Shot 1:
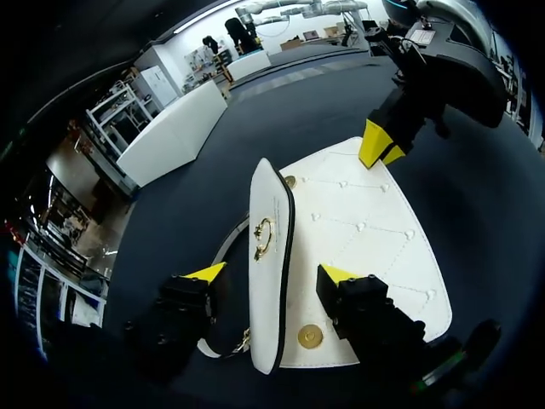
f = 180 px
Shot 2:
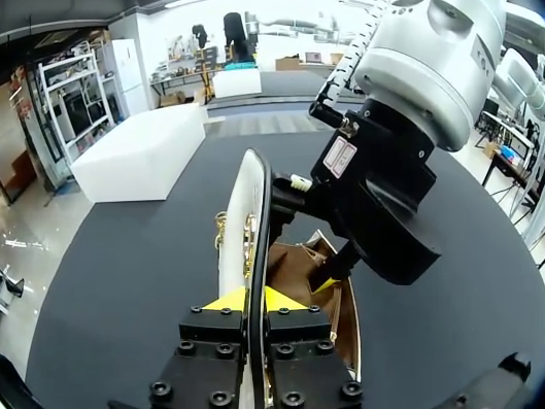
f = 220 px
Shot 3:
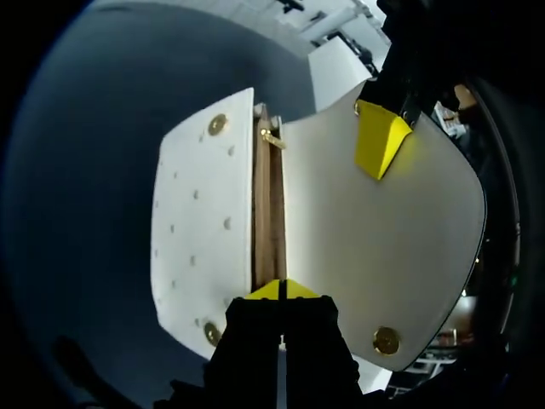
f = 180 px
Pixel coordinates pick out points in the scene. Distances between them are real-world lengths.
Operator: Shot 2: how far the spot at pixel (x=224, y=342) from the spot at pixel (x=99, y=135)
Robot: approximately 4.201 m
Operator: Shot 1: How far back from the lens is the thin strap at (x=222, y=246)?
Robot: approximately 0.237 m
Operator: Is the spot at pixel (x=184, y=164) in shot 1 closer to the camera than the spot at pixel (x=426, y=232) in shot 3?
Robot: no
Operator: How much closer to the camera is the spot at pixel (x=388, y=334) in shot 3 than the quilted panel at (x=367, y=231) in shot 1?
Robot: 0.052 m
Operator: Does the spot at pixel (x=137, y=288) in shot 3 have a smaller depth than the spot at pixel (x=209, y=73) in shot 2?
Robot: yes
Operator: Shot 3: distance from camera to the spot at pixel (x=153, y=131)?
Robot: approximately 0.167 m
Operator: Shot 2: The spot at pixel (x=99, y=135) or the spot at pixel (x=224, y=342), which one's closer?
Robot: the spot at pixel (x=224, y=342)
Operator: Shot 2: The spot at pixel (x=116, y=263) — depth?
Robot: approximately 0.353 m
